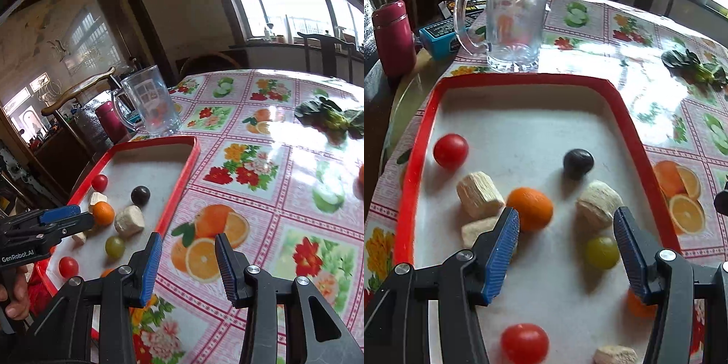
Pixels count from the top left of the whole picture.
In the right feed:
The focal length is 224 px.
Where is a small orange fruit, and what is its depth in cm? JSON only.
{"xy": [637, 307], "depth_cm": 12.6}
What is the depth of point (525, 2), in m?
0.221
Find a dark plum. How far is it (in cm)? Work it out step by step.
Location: (578, 163)
Edges: (578, 148), (578, 180)
Apparent size = 180 − 148 = 32 px
Real size ≈ 2.9 cm
Depth = focal length × real size ÷ apparent size = 224 × 2.9 ÷ 32 = 20.3 cm
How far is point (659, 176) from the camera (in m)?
0.229
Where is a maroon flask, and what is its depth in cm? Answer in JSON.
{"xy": [394, 38], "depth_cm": 25.1}
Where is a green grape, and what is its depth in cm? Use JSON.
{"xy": [602, 252], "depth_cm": 14.8}
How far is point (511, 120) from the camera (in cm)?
23.4
